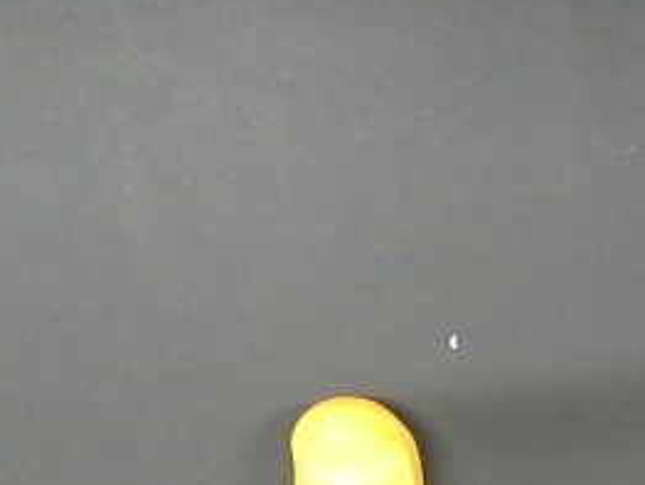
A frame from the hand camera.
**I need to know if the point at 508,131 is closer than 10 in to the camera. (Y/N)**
N

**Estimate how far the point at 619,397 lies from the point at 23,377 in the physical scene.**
11.4 in

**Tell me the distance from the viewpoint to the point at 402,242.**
18.0 in

